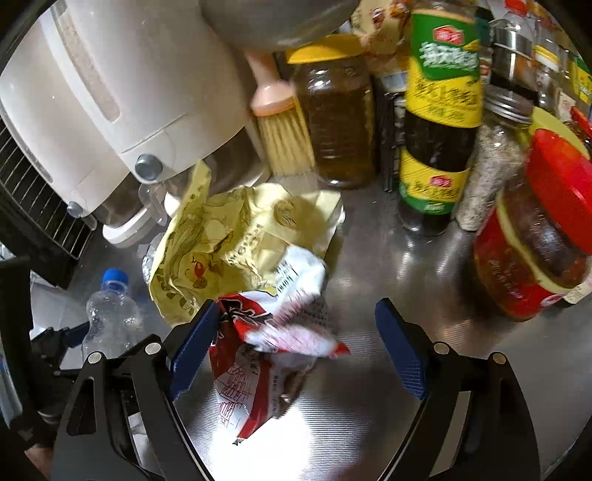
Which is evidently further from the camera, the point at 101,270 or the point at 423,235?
the point at 101,270

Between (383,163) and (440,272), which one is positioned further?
(383,163)

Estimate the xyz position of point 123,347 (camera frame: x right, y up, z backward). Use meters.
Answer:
(-0.175, -0.107, -0.165)

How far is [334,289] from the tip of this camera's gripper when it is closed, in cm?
4.3

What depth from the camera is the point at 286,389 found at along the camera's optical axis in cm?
12.5

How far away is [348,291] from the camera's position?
159 mm

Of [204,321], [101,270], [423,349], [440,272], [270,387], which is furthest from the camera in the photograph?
[101,270]

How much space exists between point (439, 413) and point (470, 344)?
0.11 metres

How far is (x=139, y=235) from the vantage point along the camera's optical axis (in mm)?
265

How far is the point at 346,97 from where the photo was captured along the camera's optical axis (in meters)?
0.14

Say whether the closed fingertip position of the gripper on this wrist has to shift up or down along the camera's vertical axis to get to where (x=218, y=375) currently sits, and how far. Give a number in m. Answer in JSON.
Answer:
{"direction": "down", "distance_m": 0.028}

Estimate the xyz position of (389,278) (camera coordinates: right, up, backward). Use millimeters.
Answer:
(69, -26, -156)

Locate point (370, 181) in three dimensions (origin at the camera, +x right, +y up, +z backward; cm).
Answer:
(7.4, 6.0, -20.8)

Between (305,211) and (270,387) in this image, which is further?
(305,211)

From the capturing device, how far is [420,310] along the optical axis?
0.446ft

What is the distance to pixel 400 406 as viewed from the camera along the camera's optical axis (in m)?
0.10

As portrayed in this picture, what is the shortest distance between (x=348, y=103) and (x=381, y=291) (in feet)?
0.46

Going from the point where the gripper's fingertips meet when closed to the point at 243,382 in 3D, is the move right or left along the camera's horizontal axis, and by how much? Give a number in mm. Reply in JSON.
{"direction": "left", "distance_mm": 28}

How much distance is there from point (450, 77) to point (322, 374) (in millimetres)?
184

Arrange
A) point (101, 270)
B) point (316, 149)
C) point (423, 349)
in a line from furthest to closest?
1. point (101, 270)
2. point (316, 149)
3. point (423, 349)

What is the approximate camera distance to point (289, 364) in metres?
0.12

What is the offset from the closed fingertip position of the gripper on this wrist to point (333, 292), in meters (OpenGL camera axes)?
(0.027, 0.001, -0.032)

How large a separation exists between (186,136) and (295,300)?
0.495 ft

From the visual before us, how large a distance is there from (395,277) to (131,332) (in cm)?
25.2

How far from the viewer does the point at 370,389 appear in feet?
0.38

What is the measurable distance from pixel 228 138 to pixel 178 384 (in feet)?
0.61

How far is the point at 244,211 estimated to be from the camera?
0.475 feet
